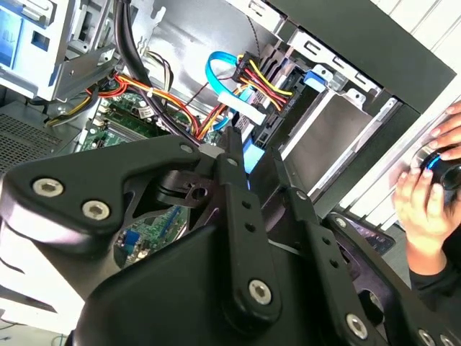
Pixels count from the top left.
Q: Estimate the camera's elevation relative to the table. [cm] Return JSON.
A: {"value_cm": 37.9}
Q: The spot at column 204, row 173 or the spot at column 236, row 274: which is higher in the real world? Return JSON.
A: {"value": "spot at column 236, row 274"}
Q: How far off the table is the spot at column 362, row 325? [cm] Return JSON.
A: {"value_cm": 34.1}
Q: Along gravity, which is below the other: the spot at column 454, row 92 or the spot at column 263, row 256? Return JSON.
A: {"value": "spot at column 454, row 92"}
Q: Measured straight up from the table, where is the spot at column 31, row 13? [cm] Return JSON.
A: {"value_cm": 17.1}
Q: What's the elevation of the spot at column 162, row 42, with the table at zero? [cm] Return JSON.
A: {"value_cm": 0.0}
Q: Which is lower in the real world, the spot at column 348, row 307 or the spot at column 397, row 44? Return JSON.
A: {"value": "spot at column 397, row 44"}
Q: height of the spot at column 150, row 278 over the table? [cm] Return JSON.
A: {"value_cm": 33.7}
